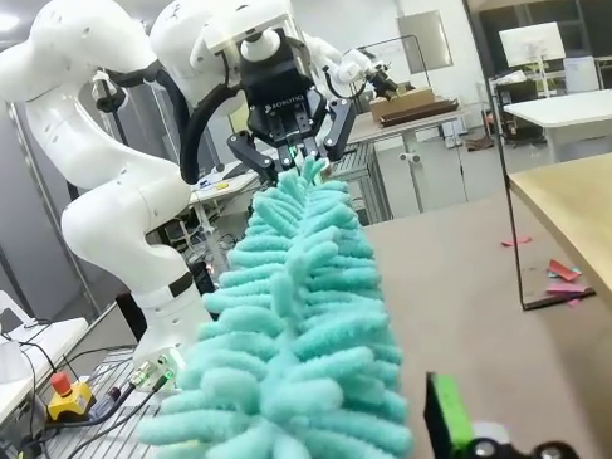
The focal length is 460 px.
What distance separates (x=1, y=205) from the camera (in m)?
3.011

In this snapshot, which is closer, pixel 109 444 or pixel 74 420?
pixel 109 444

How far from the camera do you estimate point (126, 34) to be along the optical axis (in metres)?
0.613

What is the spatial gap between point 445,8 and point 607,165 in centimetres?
517.2

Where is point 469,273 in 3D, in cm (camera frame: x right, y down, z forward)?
(22.4, 5.8, 59.1)

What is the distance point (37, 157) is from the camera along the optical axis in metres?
3.379

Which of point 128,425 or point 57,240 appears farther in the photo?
point 57,240

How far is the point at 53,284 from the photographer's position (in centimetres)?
342.3

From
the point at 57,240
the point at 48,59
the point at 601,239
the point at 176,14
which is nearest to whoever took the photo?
the point at 601,239

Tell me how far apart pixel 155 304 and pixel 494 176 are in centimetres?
346.6

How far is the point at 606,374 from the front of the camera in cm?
33.2

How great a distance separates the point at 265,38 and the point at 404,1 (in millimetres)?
5091

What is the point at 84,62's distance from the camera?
2.020ft

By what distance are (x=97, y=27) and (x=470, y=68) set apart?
5134mm

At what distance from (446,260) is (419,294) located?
98mm

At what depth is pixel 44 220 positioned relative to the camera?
11.199ft

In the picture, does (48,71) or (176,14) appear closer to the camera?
(176,14)

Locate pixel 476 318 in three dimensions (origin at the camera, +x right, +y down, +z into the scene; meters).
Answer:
(0.196, 0.100, 0.487)

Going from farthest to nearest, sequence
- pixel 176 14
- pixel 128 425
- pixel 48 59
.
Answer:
pixel 128 425 > pixel 48 59 > pixel 176 14

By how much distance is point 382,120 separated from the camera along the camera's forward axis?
2076mm

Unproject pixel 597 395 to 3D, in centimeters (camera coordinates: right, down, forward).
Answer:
(25.3, 13.9, 31.5)

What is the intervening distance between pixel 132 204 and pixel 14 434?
1.852 feet

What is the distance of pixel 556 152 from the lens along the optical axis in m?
1.570
